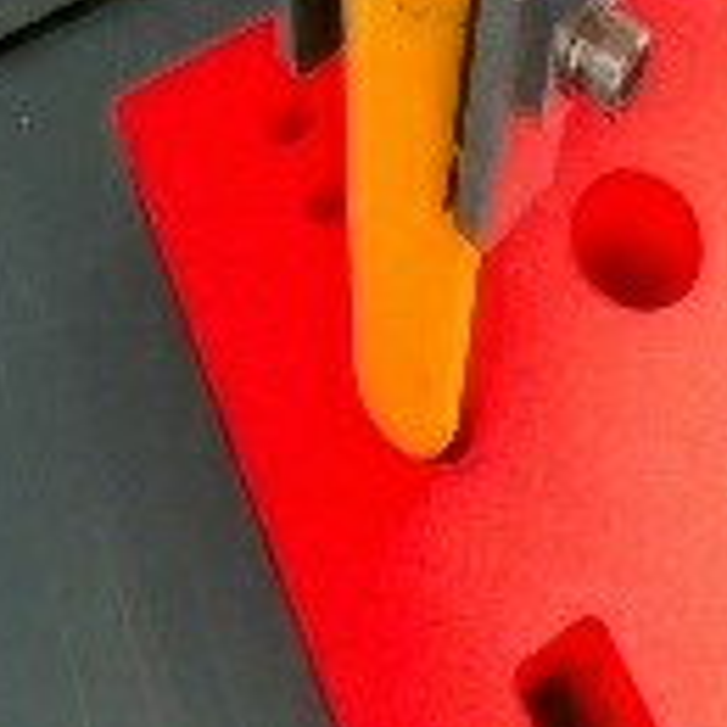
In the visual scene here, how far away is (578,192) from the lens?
0.816 feet

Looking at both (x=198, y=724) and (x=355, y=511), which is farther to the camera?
(x=198, y=724)

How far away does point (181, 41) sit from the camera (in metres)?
0.335

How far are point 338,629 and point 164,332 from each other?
0.117 m

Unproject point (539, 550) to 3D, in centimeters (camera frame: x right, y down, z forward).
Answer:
(4.2, 3.3, 21.2)

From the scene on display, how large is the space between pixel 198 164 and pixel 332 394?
0.069 m

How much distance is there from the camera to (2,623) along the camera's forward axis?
0.258m

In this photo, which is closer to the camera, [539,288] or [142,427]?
[539,288]

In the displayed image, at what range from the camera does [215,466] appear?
274mm

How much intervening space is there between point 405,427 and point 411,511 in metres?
0.018

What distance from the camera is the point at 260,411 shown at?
0.742 feet

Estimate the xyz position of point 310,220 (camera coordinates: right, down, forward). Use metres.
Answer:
(-0.015, -0.030, 0.246)

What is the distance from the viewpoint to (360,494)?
218mm

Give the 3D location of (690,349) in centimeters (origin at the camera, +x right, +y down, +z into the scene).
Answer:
(8.6, -0.3, 23.1)

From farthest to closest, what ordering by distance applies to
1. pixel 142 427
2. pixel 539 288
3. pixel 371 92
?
pixel 142 427 > pixel 539 288 > pixel 371 92

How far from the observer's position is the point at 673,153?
253 millimetres

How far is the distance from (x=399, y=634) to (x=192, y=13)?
8.49 inches

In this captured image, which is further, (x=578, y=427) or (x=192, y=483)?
(x=192, y=483)

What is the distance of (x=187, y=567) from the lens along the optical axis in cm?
26.4

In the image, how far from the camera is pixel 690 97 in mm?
260

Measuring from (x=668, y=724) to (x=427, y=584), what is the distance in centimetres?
5.8

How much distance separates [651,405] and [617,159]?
0.193 feet

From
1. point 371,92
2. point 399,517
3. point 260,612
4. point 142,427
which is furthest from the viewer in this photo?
point 142,427
